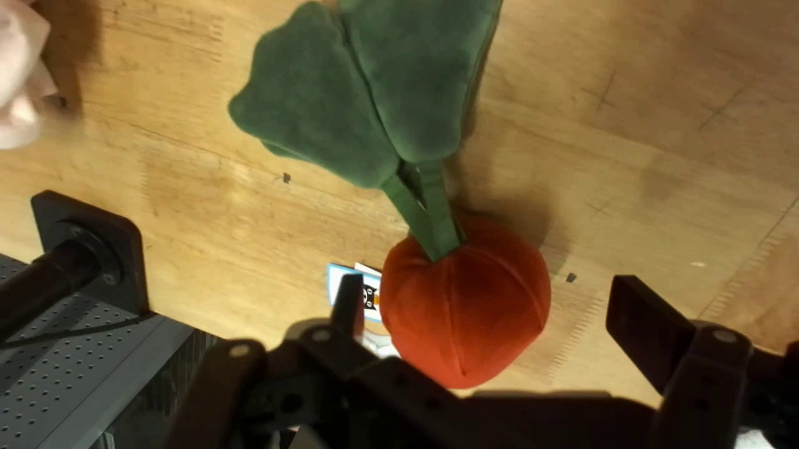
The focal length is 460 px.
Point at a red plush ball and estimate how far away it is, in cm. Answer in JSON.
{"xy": [464, 304], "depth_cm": 18.7}
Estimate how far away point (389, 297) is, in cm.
20.9
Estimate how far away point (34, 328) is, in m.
0.91
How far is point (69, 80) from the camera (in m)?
0.26
